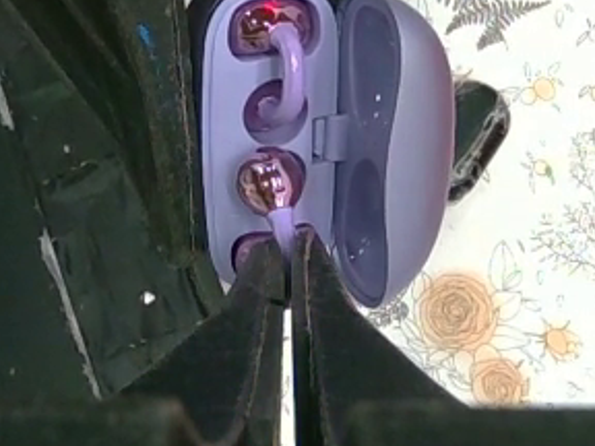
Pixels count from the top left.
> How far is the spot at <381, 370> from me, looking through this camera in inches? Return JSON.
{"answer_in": 3.5}
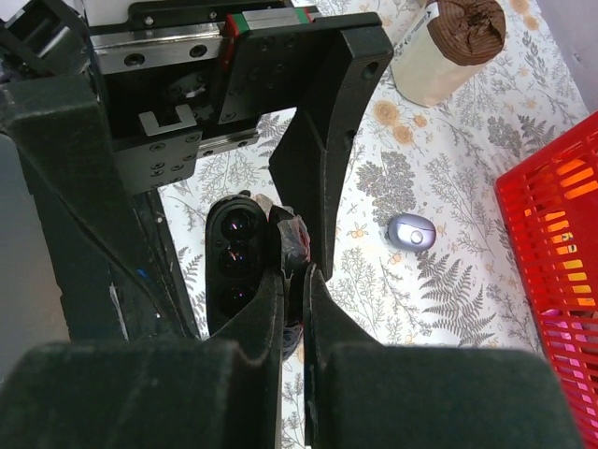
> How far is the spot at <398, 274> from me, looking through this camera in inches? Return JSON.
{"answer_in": 19.3}
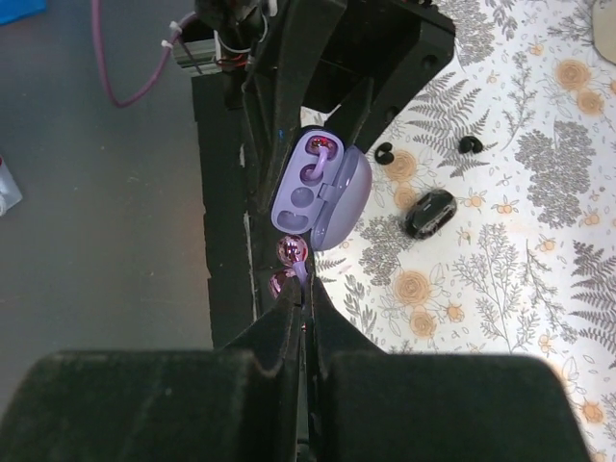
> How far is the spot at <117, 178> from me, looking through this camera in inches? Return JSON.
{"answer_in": 19.4}
